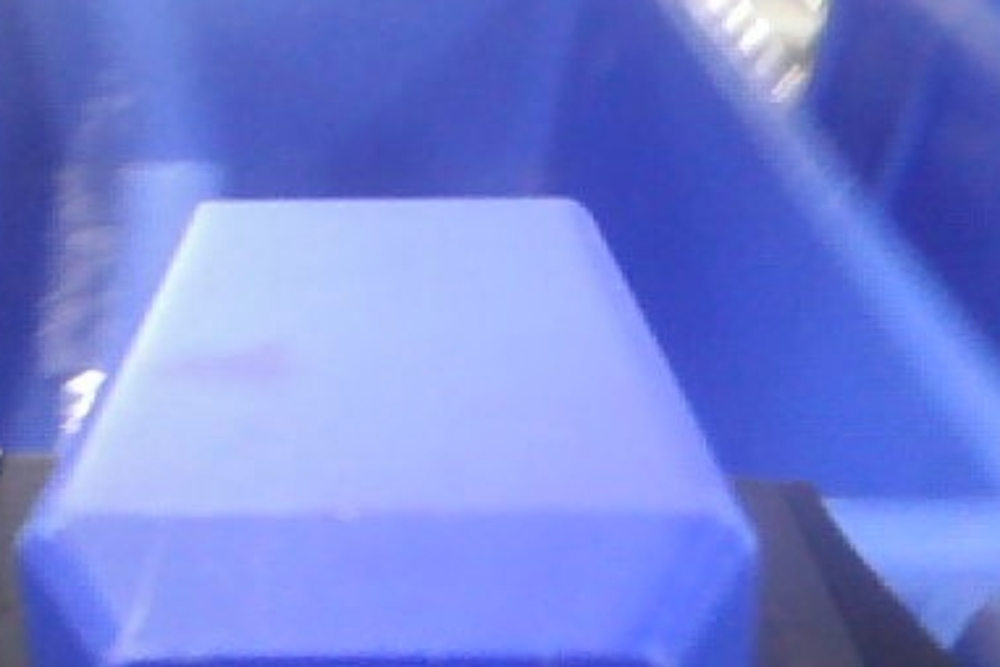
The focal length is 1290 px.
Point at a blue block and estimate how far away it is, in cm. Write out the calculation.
Location: (389, 555)
Edge pixels: (27, 581), (751, 581)
Span in pixels = 751 − 27 = 724 px
Real span ≈ 4.2 cm
Distance = focal length × real span / span in pixels = 1290 × 4.2 / 724 = 7.5 cm
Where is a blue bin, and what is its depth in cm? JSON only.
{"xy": [114, 45], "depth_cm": 70.7}
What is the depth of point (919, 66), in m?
0.624
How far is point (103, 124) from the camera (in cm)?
73.3
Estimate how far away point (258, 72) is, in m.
0.725
